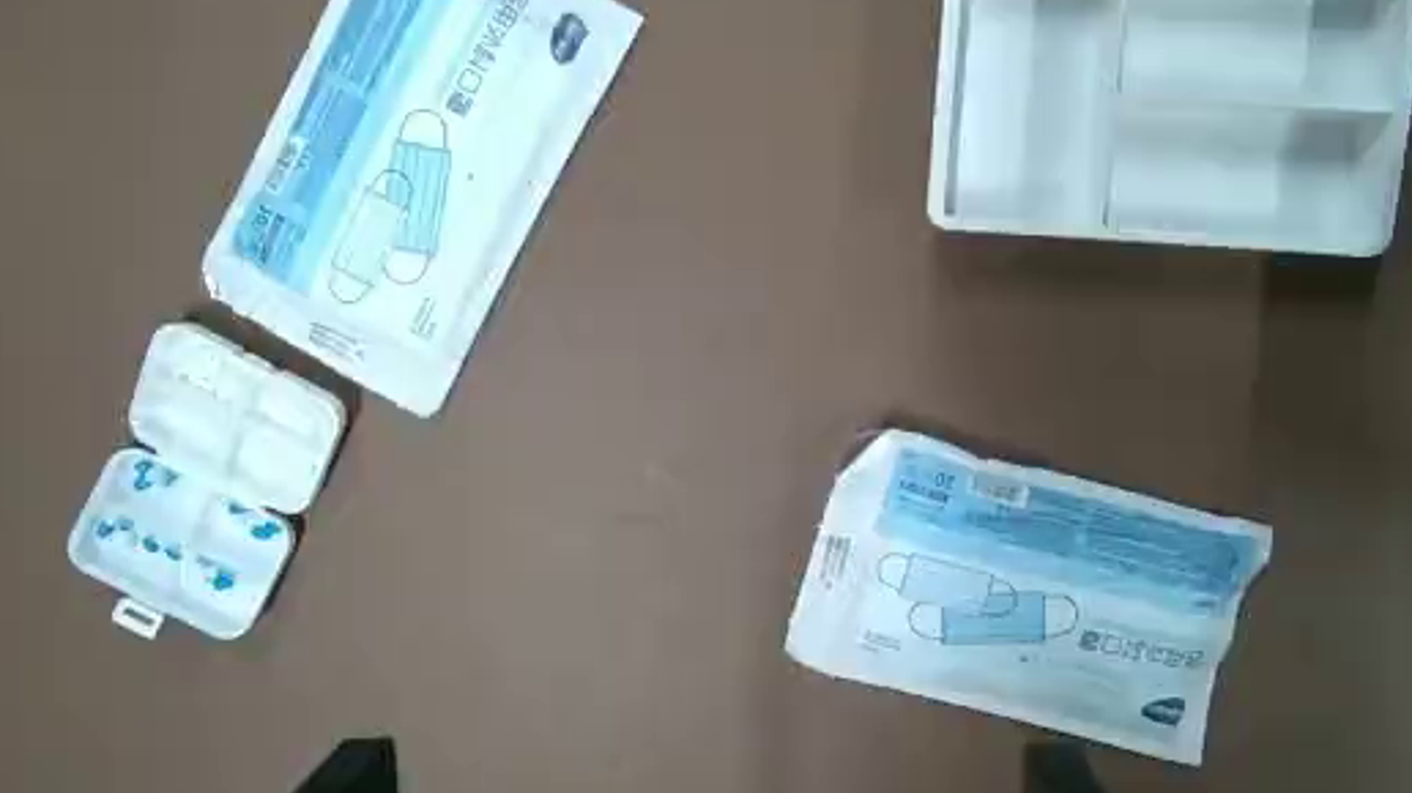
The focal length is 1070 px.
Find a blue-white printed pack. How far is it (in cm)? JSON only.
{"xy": [461, 58], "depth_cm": 55.2}
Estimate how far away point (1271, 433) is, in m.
0.582
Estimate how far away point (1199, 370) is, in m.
0.577
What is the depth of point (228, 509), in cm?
59.3
